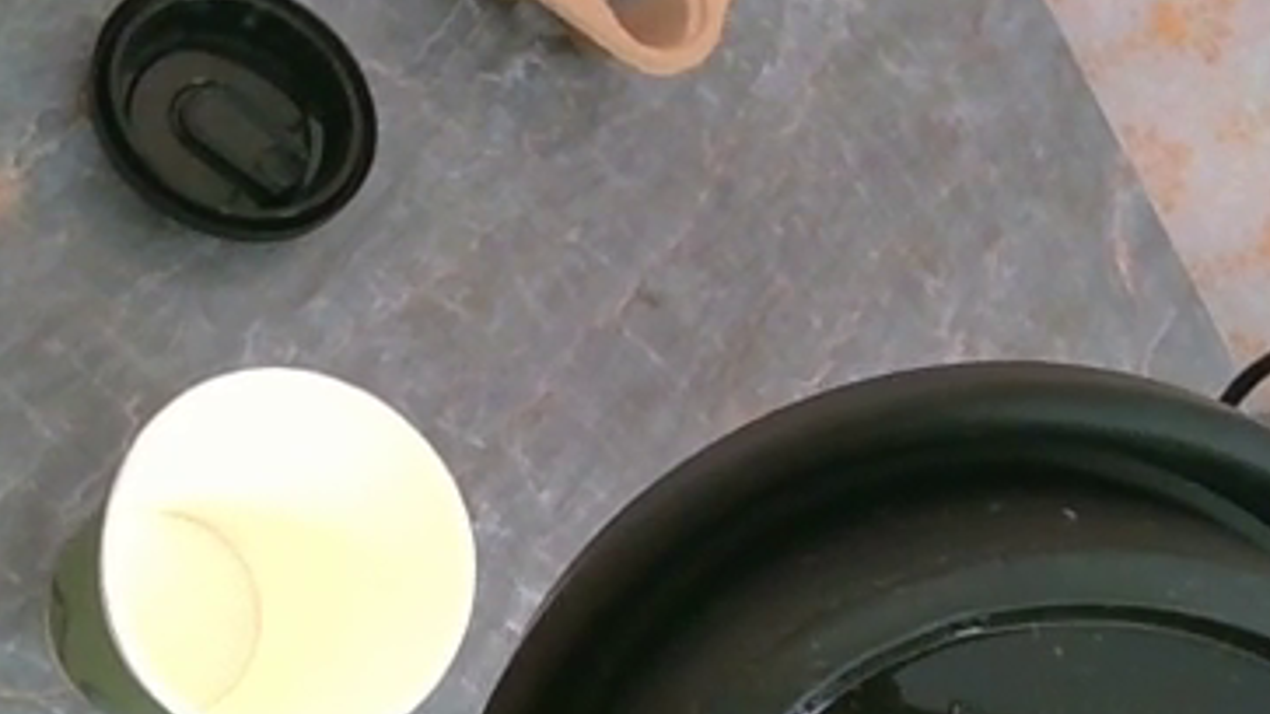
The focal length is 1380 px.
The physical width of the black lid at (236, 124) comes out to 8.9 cm.
